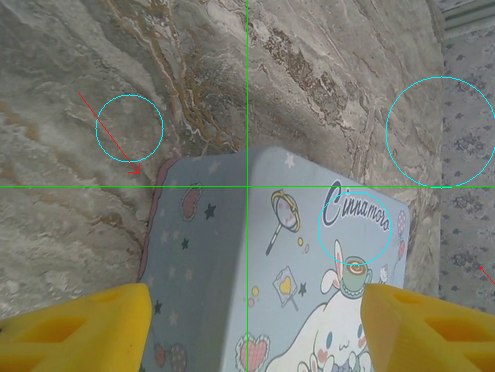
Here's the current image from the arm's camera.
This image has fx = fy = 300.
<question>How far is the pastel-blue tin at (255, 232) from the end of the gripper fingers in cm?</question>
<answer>2.5 cm</answer>
